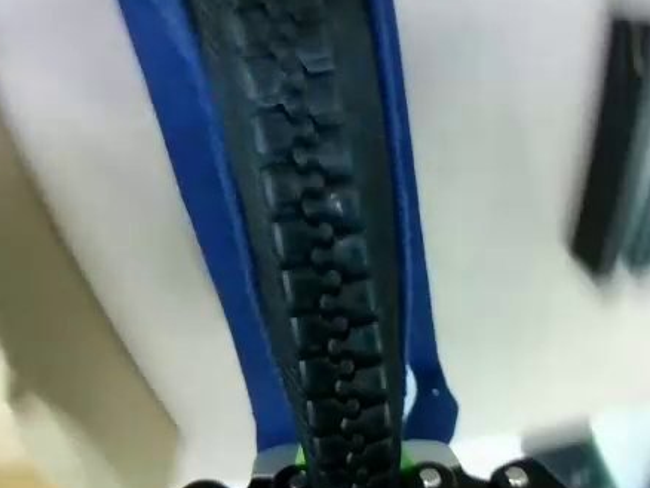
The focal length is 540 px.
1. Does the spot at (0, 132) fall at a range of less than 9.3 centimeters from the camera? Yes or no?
no
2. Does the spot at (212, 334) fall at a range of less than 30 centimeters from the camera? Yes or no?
yes
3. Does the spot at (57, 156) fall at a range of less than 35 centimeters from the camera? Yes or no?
yes
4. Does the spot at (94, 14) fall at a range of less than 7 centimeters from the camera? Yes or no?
no
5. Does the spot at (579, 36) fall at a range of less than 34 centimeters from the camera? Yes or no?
yes
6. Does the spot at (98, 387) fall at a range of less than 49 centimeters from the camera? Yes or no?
yes
